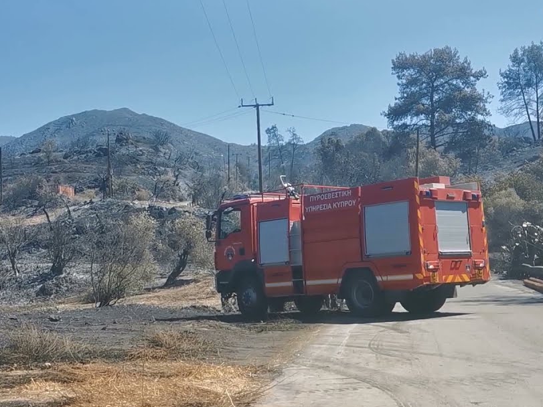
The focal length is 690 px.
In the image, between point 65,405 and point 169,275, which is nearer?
point 65,405

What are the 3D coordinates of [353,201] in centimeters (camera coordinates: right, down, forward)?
(196, -4, 1668)

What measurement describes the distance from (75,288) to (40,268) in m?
5.82

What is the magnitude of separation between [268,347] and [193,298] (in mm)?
17583

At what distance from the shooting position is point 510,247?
3106 cm

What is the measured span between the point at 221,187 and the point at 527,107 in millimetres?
33867

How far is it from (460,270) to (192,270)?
24.9 meters

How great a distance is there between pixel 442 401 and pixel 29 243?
40.0 meters

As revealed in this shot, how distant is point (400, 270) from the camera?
15.6 m

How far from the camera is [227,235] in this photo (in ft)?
63.0

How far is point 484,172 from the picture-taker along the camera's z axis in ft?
214

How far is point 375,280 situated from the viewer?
1604cm

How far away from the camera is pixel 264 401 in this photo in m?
7.32

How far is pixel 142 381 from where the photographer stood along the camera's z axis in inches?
313

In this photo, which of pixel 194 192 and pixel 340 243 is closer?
pixel 340 243

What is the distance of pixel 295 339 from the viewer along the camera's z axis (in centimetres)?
1313

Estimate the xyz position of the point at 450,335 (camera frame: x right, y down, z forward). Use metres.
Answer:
(3.19, 2.35, 12.56)

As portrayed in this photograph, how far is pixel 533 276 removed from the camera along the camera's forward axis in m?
26.6

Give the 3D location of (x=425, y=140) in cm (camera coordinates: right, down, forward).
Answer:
(1421, -585, 6470)

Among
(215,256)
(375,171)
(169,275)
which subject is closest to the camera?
(215,256)

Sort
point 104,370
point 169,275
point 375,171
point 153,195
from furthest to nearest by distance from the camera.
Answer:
point 153,195 > point 375,171 > point 169,275 > point 104,370

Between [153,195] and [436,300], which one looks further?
[153,195]

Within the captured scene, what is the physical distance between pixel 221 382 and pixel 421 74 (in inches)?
2335
